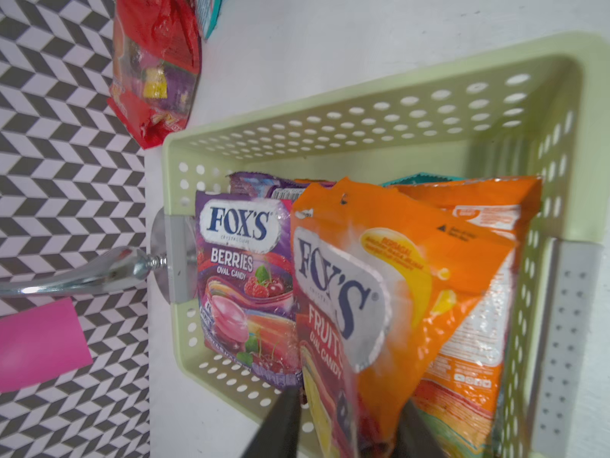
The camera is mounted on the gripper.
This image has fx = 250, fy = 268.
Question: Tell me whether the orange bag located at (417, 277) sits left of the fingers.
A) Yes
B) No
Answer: B

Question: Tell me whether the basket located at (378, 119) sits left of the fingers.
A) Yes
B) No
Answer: B

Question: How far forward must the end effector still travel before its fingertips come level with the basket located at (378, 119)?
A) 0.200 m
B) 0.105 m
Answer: B

